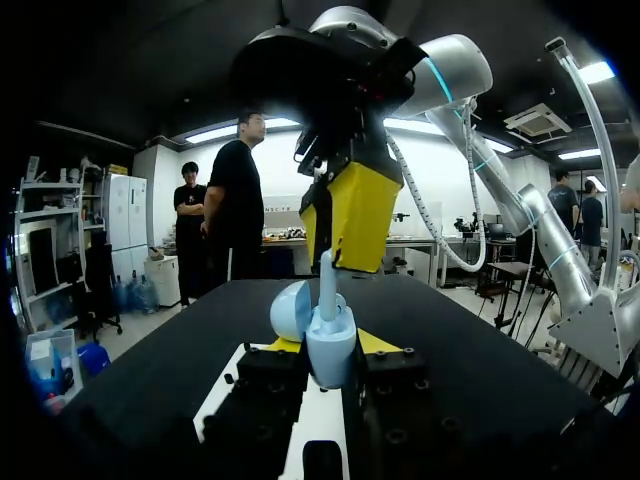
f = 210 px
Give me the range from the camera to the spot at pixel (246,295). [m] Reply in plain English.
The distance between the lens and the spot at pixel (246,295) is 0.568m.

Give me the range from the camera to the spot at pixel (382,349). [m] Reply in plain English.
The distance between the lens and the spot at pixel (382,349) is 0.080m.

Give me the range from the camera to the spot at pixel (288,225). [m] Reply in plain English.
The distance between the lens and the spot at pixel (288,225) is 3.027m.

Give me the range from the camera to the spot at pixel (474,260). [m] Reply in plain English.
The distance between the lens and the spot at pixel (474,260) is 3.176m.

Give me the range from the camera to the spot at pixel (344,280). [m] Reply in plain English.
The distance between the lens and the spot at pixel (344,280) is 0.713m.

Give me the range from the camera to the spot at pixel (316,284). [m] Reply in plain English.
The distance between the lens and the spot at pixel (316,284) is 0.673m.

